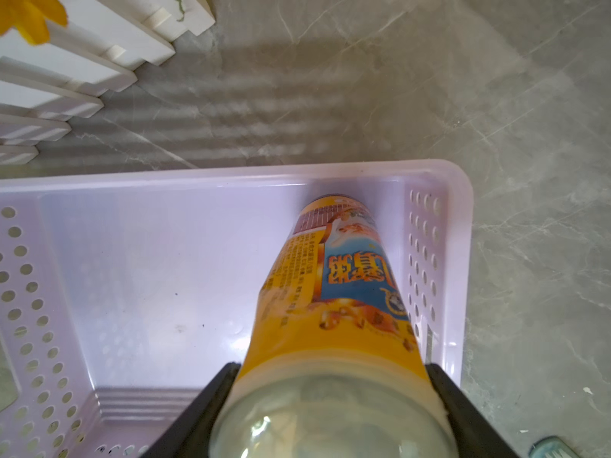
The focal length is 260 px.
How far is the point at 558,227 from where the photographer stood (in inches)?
7.40

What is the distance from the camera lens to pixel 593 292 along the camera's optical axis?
0.637 feet

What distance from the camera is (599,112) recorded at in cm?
16.8

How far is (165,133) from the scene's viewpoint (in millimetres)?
220

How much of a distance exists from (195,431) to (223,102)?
202 mm

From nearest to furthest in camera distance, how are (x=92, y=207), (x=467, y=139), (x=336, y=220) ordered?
(x=336, y=220)
(x=467, y=139)
(x=92, y=207)

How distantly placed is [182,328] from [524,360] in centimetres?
31.8

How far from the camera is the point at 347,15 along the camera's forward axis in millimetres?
182

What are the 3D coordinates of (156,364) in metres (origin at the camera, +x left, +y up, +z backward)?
(0.147, -0.126, -0.271)

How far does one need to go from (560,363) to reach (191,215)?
35.0cm

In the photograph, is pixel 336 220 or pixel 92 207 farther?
pixel 92 207

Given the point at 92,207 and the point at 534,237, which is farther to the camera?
the point at 92,207

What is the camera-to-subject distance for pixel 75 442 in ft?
0.894

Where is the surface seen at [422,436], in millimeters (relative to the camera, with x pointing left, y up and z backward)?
(-28, -46, -58)

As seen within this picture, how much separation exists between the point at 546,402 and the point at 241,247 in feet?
1.024

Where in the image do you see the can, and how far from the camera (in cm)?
(334,285), 9.4 cm

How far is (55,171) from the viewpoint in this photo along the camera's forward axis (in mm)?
240

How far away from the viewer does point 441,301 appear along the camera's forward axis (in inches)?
5.23
